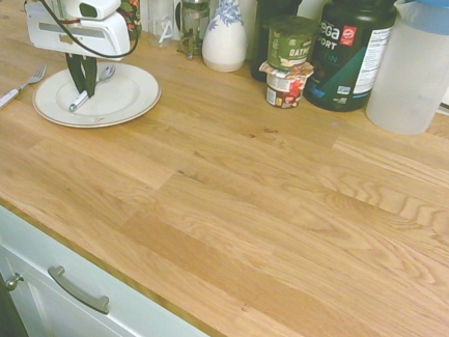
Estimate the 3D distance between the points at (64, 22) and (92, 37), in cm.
5.3
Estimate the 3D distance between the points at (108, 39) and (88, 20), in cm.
4.5
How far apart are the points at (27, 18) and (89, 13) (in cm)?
15.2
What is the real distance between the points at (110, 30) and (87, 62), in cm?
10.4
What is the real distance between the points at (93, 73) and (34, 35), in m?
0.13
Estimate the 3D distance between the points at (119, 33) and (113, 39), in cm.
1.6
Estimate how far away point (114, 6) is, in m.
0.68
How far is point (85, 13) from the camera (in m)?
0.67
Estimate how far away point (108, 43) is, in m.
0.71
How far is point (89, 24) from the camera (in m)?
0.69
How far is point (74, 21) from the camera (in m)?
0.70
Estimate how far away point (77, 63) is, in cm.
77.6
